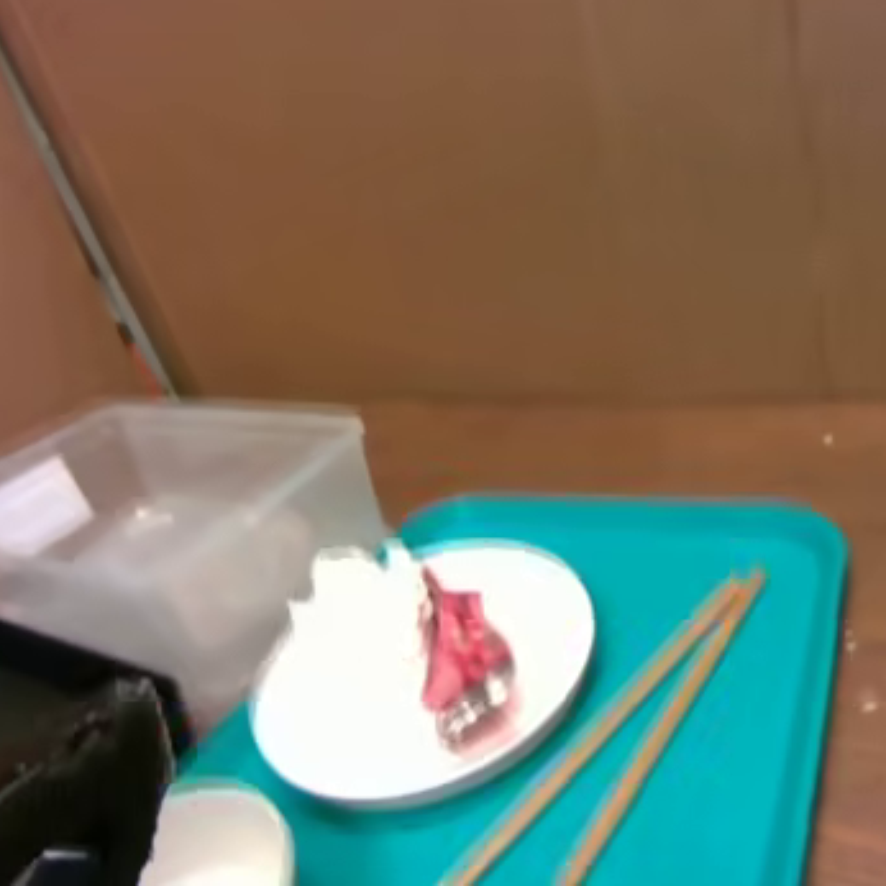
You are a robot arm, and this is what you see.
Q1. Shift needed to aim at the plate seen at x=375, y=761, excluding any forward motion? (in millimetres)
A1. left by 91, down by 248

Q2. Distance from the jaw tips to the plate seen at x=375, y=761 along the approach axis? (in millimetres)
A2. 226

